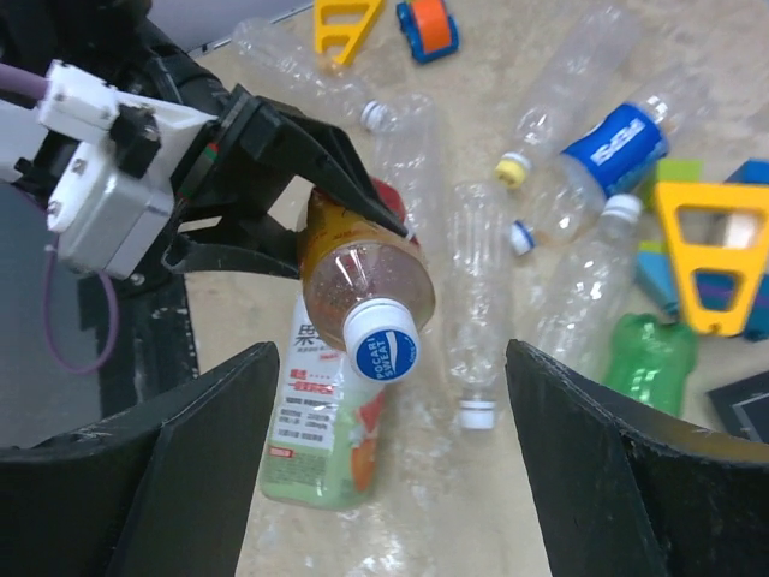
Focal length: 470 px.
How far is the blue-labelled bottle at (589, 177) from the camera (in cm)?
41.1
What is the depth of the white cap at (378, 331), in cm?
19.4
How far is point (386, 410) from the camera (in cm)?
43.6
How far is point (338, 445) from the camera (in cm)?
35.8
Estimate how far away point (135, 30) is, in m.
0.220
